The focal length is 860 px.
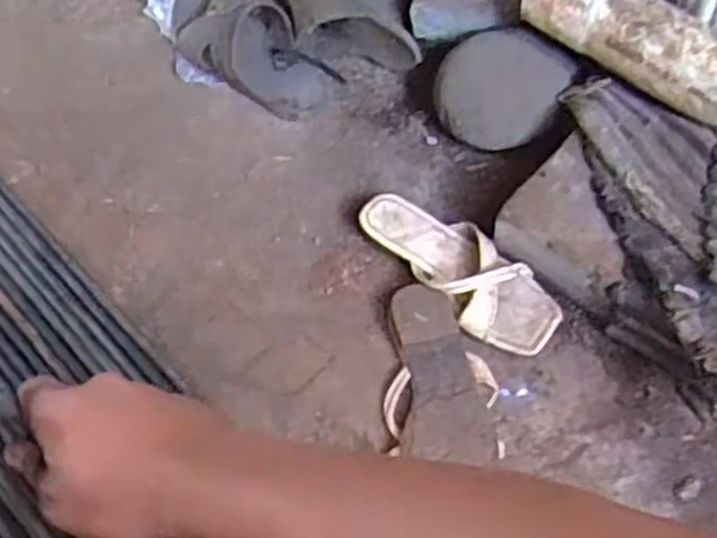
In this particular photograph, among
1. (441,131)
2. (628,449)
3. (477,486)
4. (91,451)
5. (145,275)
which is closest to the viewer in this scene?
(477,486)

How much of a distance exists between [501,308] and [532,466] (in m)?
0.167

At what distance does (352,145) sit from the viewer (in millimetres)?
1052

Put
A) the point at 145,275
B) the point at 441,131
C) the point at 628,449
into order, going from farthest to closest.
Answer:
the point at 441,131 → the point at 145,275 → the point at 628,449

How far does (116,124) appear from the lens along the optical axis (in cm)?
107.0

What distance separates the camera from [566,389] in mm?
862

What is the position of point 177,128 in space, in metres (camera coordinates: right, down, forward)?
(-0.226, -0.175, 1.066)

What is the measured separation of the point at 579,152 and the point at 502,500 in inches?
28.12

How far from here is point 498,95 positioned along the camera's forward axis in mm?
1018

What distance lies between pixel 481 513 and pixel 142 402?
188mm

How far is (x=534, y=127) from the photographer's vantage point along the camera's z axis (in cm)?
100.5

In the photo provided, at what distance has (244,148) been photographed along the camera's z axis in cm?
104.2

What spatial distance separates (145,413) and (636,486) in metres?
0.570

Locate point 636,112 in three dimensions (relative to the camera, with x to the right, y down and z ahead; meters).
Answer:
(0.304, -0.171, 0.941)

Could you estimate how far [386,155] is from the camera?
104.6 centimetres

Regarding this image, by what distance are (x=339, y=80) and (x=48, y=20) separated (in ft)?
1.390

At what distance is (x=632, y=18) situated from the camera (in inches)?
36.82

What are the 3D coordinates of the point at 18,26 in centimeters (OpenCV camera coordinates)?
(-46.6, -33.1, 116.4)

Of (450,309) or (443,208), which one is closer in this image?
(450,309)

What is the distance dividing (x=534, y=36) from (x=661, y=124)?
209mm

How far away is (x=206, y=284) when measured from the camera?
0.938 metres

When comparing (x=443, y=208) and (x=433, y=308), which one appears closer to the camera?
(x=433, y=308)

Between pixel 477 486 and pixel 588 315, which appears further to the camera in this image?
pixel 588 315
